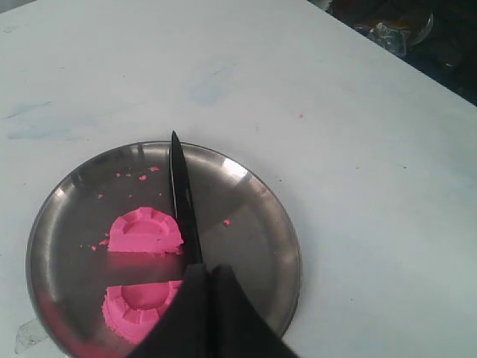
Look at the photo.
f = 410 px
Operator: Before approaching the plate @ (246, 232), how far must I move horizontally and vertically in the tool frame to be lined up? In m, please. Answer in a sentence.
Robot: The alignment correction needed for the plate @ (246, 232) in the gripper frame is 0.04 m right and 0.13 m down.
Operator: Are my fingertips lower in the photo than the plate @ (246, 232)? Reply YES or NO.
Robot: YES.
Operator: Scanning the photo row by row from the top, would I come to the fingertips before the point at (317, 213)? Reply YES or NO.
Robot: NO.
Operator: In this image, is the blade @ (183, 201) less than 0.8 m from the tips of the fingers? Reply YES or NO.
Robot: YES
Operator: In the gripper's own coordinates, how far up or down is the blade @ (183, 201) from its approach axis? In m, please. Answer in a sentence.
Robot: The up/down move of the end effector in its own frame that lines it up with the blade @ (183, 201) is 0.10 m down.
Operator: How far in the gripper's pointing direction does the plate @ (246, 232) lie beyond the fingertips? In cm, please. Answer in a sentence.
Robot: Moving straight along its axis, the tool tip reaches the level of the plate @ (246, 232) after 30 cm.
